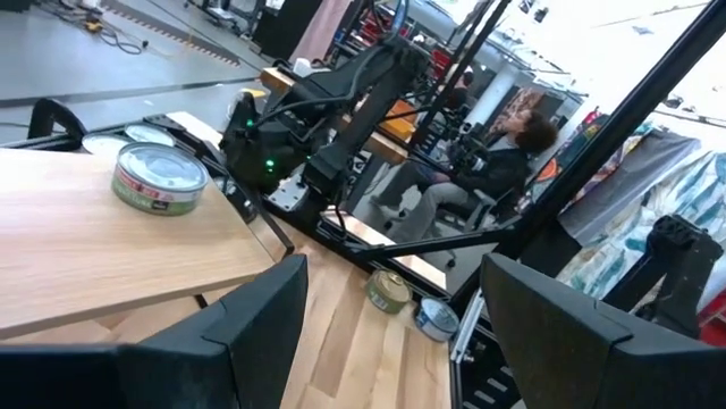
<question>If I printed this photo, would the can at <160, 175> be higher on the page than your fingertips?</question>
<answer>Yes.</answer>
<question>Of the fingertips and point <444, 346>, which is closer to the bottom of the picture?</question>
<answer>Point <444, 346>.</answer>
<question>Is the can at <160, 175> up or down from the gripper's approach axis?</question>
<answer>Down.</answer>
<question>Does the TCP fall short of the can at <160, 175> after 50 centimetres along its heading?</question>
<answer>No.</answer>
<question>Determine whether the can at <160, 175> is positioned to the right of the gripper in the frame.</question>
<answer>No.</answer>
